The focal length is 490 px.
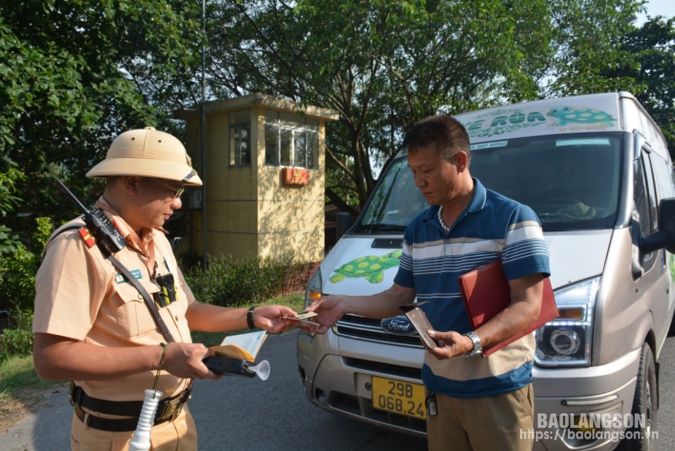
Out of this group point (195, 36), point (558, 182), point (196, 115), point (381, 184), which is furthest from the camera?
point (196, 115)

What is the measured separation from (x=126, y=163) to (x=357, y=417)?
2.14 metres

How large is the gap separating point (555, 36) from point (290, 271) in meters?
9.20

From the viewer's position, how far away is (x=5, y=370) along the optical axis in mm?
5281

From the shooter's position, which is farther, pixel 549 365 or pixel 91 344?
pixel 549 365

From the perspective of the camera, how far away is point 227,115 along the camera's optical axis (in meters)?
11.5

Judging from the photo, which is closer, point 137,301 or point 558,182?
point 137,301

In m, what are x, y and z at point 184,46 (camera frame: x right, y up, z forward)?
(-2.94, 3.44, 9.35)

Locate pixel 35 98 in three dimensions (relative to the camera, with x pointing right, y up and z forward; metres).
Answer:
(-4.20, 1.77, 6.77)

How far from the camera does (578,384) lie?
8.02 ft

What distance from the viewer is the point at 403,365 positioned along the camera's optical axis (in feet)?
9.32

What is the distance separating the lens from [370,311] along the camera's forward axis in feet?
8.12

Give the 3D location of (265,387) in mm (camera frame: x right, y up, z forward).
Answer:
(-710, -1606, 4824)

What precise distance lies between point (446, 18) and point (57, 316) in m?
9.53

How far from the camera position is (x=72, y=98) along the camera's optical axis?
23.0ft

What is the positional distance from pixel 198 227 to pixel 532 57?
8.92 meters

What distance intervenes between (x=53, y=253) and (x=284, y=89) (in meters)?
12.2

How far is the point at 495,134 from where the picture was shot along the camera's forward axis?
4070 mm

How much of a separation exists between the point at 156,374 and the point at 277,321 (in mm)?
638

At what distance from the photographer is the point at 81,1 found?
286 inches

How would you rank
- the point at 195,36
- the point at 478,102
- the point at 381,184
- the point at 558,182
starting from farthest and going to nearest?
the point at 478,102
the point at 195,36
the point at 381,184
the point at 558,182

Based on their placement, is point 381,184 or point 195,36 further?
point 195,36

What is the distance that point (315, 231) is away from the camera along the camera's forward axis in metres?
12.4
